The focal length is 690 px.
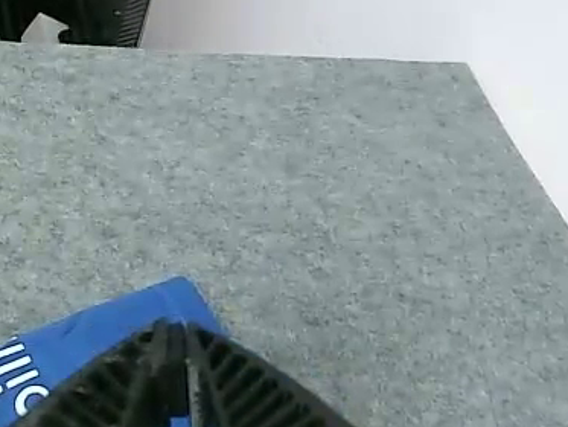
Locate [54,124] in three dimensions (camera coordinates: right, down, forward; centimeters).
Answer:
(-12.0, -4.6, 35.5)

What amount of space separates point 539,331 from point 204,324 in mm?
190

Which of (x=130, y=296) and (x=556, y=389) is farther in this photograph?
(x=556, y=389)

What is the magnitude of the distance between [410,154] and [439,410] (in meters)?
0.167

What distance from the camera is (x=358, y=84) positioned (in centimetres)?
46.0

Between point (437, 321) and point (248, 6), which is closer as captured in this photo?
point (437, 321)

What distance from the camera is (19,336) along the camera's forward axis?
0.258 m

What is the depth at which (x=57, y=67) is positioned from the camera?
379mm

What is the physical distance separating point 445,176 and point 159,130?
177 millimetres

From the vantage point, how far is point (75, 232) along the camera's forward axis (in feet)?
1.049

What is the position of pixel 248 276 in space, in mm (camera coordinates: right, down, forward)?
(-17, 31, 338)

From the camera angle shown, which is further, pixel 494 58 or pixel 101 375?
pixel 494 58

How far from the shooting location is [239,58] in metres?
0.439

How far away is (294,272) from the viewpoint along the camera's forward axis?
1.145 feet

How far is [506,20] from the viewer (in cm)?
48.1

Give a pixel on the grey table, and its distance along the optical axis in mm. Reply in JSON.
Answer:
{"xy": [363, 243], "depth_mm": 376}

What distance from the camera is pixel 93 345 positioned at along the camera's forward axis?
0.268 meters

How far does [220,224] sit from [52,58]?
0.449 feet
